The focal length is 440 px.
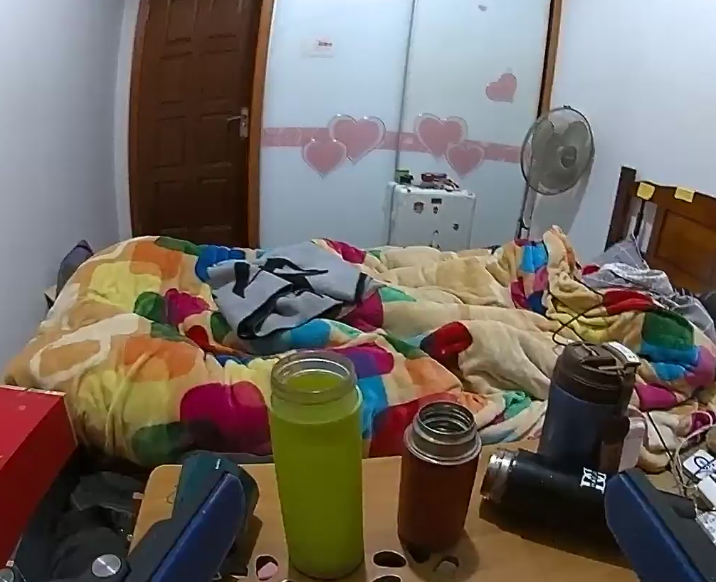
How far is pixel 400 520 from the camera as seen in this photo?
335 mm

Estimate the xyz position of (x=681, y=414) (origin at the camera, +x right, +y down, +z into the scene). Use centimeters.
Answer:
(66.4, 24.1, 69.8)

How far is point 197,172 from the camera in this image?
8.602 ft

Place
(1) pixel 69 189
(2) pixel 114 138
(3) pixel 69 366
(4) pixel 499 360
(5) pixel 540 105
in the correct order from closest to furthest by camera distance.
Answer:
(3) pixel 69 366, (4) pixel 499 360, (1) pixel 69 189, (5) pixel 540 105, (2) pixel 114 138

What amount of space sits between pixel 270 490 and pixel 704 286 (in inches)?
58.41

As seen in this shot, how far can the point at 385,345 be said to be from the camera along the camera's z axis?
74.6 cm

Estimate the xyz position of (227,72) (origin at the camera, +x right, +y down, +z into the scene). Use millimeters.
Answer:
(-853, -1375, 2425)

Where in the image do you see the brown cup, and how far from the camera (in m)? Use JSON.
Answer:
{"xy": [437, 475], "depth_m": 0.294}

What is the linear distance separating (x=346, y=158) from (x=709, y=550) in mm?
2268

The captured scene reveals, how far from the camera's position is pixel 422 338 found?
2.650ft

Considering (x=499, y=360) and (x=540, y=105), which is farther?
(x=540, y=105)

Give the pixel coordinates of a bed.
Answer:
(354, 344)

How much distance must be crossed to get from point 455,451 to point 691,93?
1692mm

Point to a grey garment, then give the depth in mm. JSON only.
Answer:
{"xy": [290, 286], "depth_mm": 885}

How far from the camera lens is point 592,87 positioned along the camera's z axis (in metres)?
1.776

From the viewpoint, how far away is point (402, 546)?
1.092 ft

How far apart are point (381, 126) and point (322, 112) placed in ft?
1.008

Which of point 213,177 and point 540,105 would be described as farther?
point 213,177

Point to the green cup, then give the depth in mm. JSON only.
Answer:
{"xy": [317, 466], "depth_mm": 259}

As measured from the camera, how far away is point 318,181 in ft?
7.284

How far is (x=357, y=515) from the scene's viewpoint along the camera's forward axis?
0.292 metres
